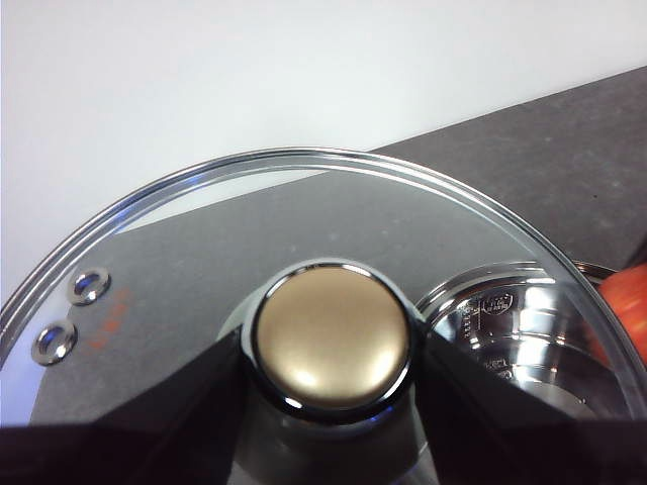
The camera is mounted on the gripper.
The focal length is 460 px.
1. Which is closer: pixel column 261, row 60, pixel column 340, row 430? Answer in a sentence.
I'd say pixel column 340, row 430.
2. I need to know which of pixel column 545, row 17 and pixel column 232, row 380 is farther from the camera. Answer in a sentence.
I think pixel column 545, row 17.
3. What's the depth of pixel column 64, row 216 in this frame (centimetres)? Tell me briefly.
Estimated at 78.6 centimeters.
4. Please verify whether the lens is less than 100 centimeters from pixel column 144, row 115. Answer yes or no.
Yes
